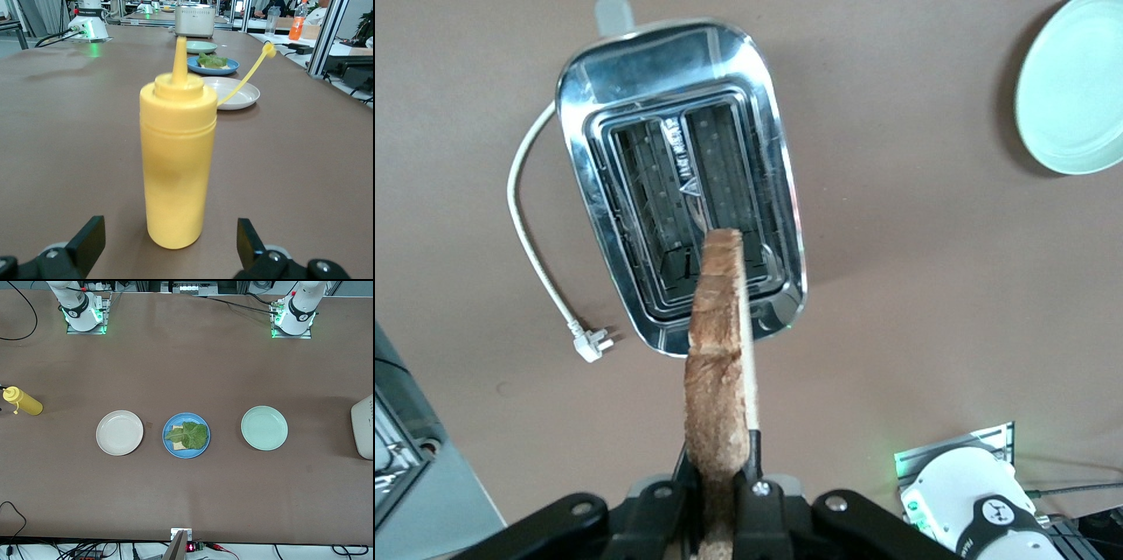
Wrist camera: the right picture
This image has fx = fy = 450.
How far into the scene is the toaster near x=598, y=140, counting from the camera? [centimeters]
31 cm

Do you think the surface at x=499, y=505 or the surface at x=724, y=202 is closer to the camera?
the surface at x=724, y=202

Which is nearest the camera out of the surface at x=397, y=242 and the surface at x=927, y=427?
the surface at x=397, y=242

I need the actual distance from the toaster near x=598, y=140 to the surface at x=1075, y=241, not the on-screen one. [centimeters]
61 cm

